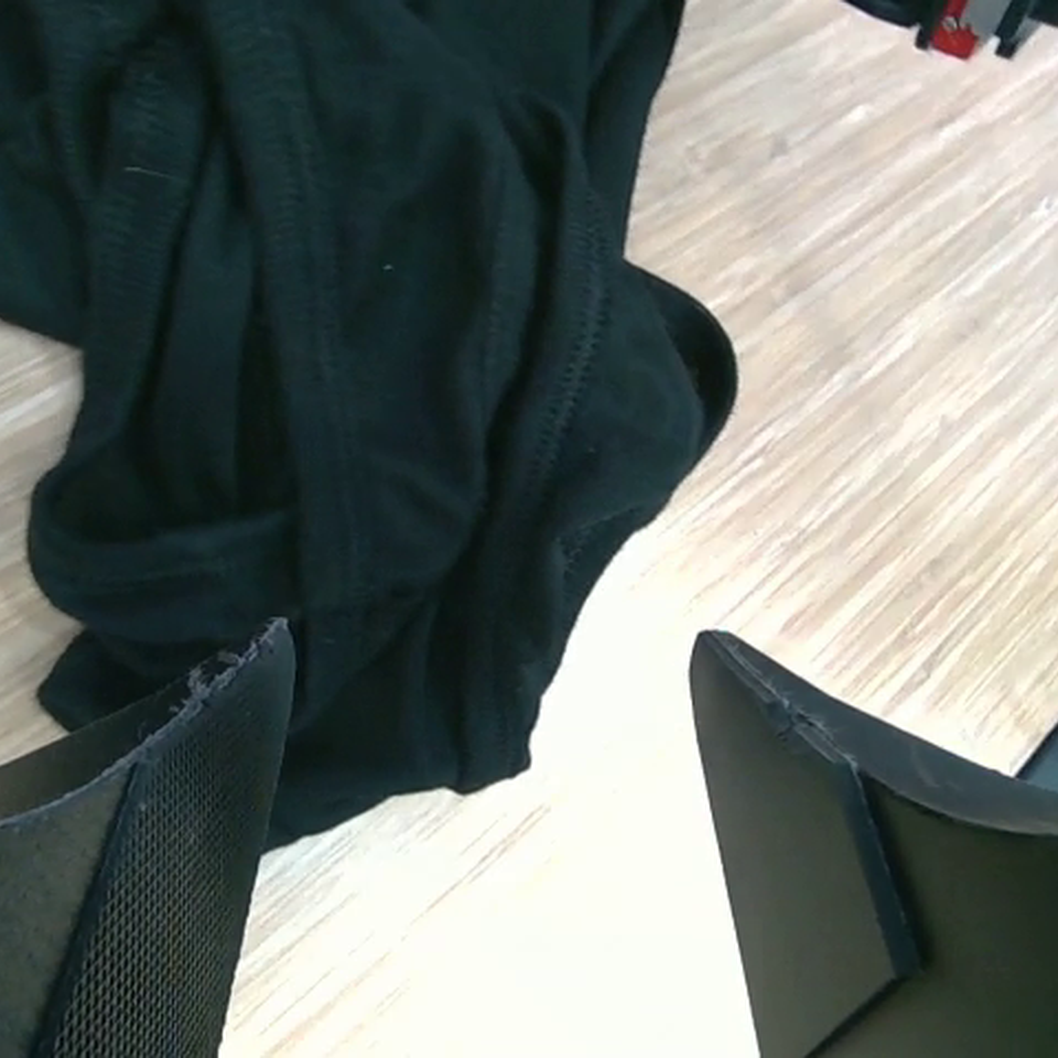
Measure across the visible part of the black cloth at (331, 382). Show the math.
Real size ≈ 15.0 cm
Endpoints: (76, 421), (717, 325)
Apparent size = √((717 − 76)² + (421 − 325)²) = 648 px
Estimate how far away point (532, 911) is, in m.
0.233
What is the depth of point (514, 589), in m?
0.186
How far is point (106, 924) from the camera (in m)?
0.077
